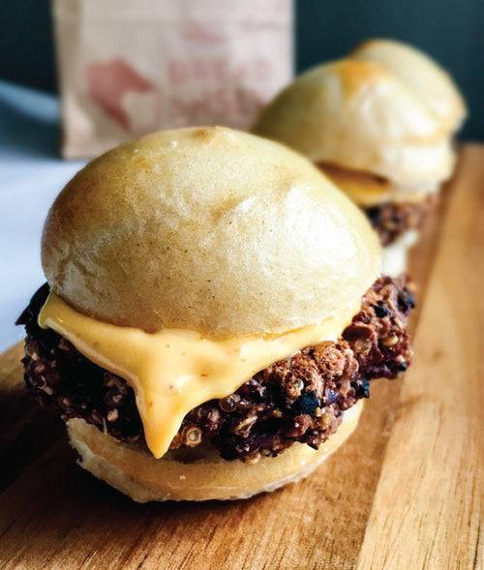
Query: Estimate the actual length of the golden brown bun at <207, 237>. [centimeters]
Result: ~7.5 centimeters.
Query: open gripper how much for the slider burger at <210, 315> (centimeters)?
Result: ~8.4 centimeters.
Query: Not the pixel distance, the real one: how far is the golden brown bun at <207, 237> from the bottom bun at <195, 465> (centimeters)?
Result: ~5.4 centimeters.
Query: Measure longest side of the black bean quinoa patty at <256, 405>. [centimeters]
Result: ~8.2 centimeters.
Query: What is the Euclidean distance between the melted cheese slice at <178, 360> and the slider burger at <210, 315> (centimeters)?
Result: ~1.2 centimeters.
